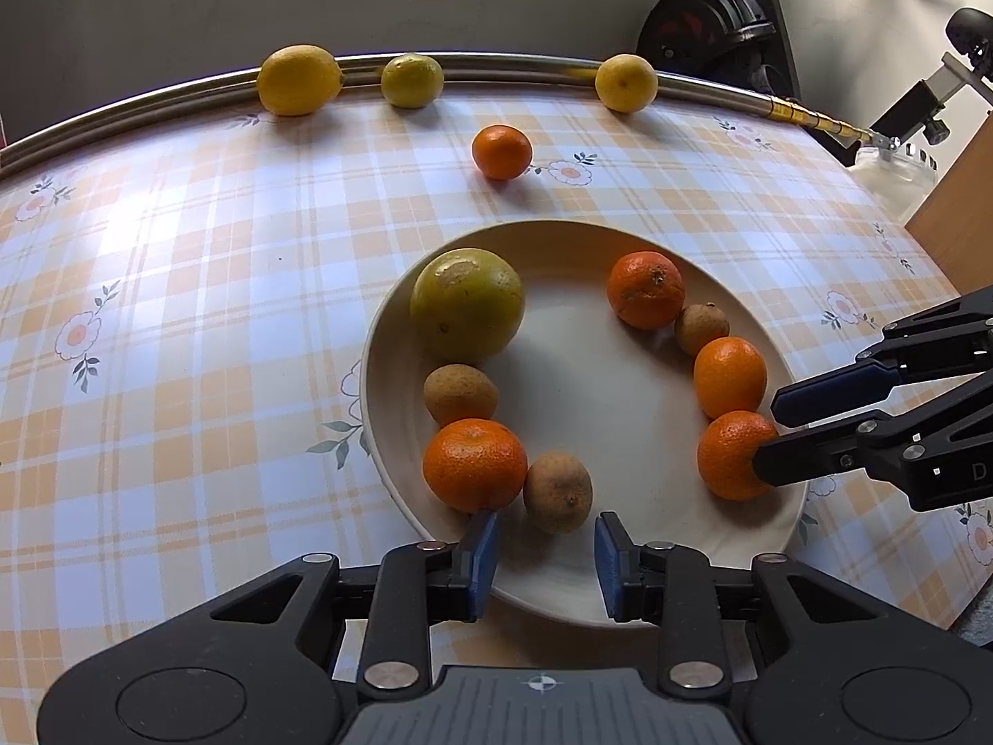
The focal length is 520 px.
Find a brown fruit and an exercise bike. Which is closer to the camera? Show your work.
Brown fruit: pixel (557, 492), depth: about 17.4 cm
Exercise bike: pixel (720, 16), depth: about 94.8 cm
Compare the depths: 17.4 < 94.8
Answer: brown fruit
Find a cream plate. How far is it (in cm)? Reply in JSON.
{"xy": [609, 411], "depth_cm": 22.9}
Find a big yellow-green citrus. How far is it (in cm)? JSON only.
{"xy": [467, 305], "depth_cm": 19.4}
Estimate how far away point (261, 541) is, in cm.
16.6
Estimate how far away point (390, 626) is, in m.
0.071
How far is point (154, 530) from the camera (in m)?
0.155
